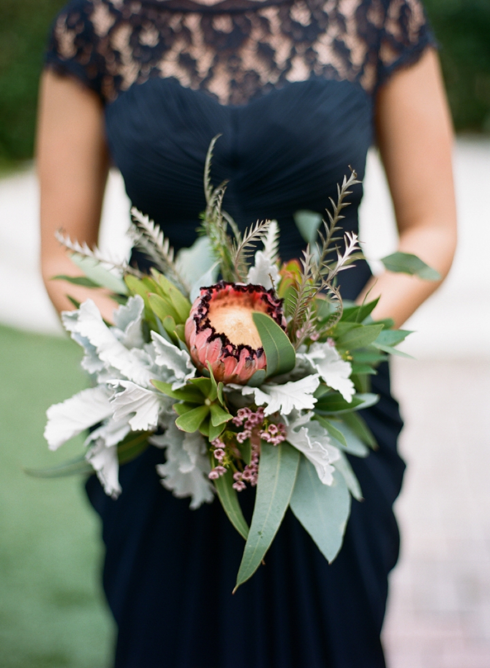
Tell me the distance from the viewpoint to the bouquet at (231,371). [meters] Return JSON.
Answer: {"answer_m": 0.850}
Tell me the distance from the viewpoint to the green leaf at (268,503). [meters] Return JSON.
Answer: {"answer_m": 0.852}
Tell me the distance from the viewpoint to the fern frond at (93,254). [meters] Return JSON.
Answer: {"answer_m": 0.957}
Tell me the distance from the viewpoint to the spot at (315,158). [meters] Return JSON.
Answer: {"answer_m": 1.155}
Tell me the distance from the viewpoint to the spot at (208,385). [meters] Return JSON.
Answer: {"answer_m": 0.861}
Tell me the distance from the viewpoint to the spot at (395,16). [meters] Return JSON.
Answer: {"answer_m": 1.187}
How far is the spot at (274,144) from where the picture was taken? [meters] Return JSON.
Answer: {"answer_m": 1.159}
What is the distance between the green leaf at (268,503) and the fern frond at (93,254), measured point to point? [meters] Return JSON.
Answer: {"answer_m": 0.305}
